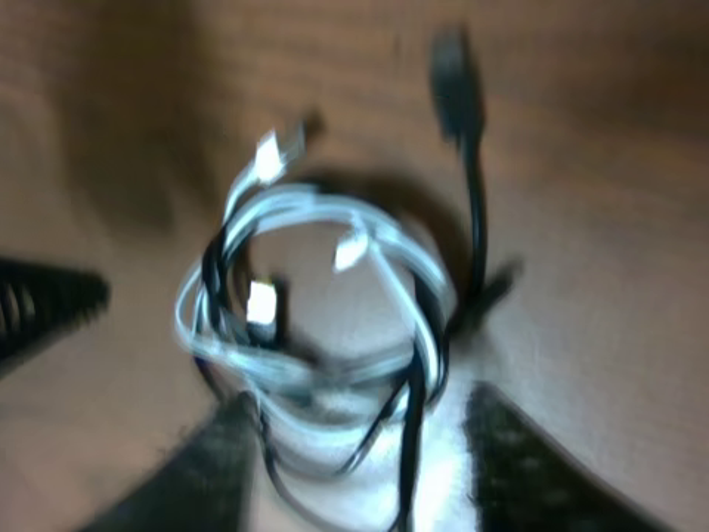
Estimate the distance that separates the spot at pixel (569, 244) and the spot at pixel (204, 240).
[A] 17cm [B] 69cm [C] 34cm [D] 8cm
A
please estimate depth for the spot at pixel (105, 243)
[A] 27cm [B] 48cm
A
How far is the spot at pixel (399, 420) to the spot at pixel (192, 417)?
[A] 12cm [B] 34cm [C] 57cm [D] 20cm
A
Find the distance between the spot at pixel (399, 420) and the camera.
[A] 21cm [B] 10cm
A
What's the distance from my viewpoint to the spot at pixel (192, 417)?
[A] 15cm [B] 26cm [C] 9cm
B
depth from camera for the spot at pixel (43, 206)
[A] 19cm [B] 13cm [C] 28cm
C
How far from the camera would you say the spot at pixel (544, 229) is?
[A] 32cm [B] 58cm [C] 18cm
C
